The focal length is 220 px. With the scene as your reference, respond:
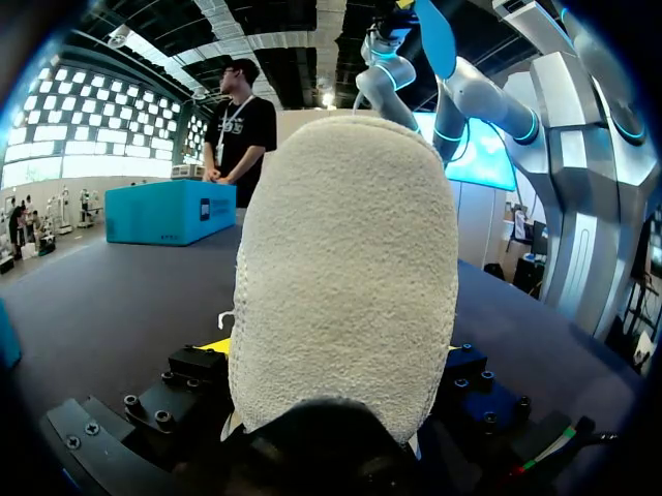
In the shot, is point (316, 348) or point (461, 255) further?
point (461, 255)

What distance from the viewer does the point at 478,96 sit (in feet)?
0.987

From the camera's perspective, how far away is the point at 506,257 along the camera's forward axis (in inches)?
84.90

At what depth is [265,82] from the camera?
412.1 centimetres

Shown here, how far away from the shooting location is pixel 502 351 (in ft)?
0.446

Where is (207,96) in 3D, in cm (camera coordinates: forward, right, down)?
(418.2, -337.5, -433.5)

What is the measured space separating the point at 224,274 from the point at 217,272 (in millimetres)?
14

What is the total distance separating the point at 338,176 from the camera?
0.184 feet

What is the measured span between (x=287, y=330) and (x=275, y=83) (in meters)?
6.123

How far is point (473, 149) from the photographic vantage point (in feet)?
4.699

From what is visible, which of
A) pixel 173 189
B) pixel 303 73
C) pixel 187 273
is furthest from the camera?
pixel 303 73

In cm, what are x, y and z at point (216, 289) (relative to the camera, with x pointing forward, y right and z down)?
(22.8, -13.1, 4.3)

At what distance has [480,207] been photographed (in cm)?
218.4

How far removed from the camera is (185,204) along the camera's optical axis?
0.376m

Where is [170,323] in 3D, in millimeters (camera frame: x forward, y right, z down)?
(147, -140, 62)

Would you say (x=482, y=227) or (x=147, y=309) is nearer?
(x=147, y=309)

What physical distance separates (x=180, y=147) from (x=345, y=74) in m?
4.905

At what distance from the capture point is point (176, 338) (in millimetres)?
133

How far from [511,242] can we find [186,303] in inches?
124.41

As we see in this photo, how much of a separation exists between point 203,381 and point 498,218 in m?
3.168

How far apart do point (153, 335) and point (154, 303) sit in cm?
6.2

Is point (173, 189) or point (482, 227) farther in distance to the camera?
point (482, 227)

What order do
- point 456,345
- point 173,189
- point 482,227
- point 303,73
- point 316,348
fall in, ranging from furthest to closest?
point 303,73 → point 482,227 → point 173,189 → point 456,345 → point 316,348
